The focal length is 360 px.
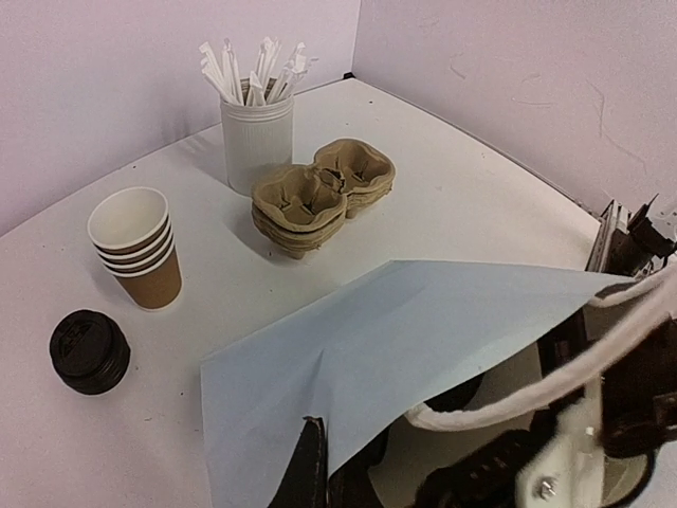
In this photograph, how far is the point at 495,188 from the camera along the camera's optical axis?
611 mm

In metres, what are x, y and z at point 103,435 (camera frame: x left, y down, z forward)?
(0.234, 0.195, 0.289)

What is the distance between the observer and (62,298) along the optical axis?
1.265 feet

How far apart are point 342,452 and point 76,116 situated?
25.07 inches

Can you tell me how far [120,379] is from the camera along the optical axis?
33.1 cm

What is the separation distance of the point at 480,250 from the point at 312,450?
1.613ft

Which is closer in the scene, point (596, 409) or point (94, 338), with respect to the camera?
point (596, 409)

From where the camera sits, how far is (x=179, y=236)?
0.475 m

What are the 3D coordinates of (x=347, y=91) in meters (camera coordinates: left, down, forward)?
(-0.046, -0.379, 0.818)

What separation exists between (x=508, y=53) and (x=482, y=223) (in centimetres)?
39.5

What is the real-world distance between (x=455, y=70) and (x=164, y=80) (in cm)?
61.7

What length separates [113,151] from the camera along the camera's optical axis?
56.3cm

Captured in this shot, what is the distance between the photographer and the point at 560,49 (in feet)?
1.743

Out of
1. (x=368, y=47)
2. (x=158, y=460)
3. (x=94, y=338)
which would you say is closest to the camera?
(x=158, y=460)

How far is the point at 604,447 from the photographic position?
0.103 metres

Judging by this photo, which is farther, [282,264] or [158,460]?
[282,264]

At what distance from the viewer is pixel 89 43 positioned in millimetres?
415

